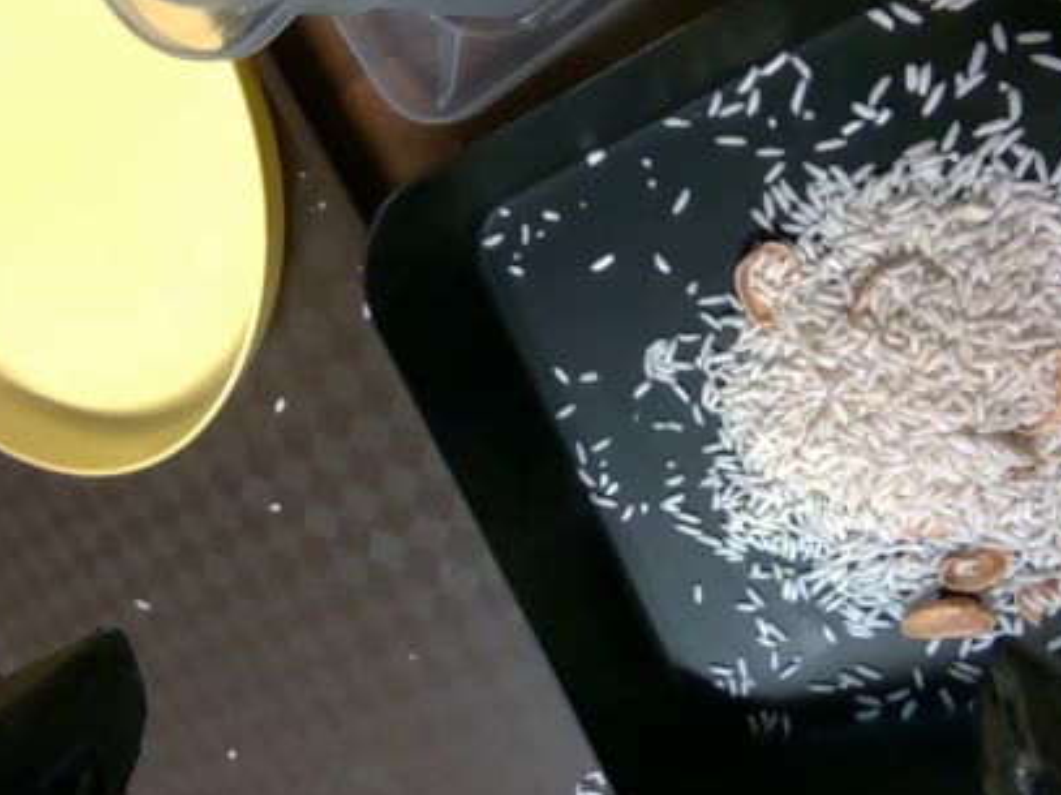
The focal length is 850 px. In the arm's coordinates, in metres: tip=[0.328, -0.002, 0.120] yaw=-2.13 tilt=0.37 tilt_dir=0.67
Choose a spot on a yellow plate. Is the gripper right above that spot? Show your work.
Yellow plate: at (43, 162)
Where the gripper would land: (727, 392)
Gap right in the picture ≈ -0.219 m
Gap up in the picture ≈ 0.052 m
Picture right, in the arm's axes = (cos(yaw), sin(yaw)) = (cos(-2.13), sin(-2.13)) = (-0.531, -0.848)
Picture up, in the arm's axes = (-sin(yaw), cos(yaw)) = (0.848, -0.531)
Move = gap right · picture right + gap up · picture up = -0.219 · (-0.531, -0.848) + 0.052 · (0.848, -0.531) = (0.160, 0.158) m
Goal = tip + move = (0.328, -0.002) + (0.160, 0.158) = (0.488, 0.156) m
Length of the move = √(0.160² + 0.158²) = 0.225 m
Lined up (within 0.02 m)? 0.225 ≥ 0.02, so no
